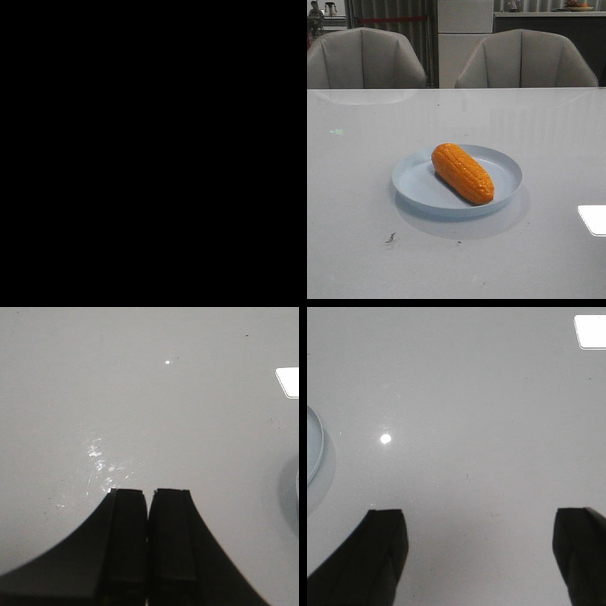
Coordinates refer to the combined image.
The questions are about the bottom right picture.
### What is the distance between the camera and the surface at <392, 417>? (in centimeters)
44.3 centimeters

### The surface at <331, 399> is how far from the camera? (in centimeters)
46.0 centimeters

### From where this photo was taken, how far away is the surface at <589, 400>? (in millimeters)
446 millimeters

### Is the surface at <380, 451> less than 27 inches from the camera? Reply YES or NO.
YES

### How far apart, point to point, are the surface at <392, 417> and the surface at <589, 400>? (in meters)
0.290 meters

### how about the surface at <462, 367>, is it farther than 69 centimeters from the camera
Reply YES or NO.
NO

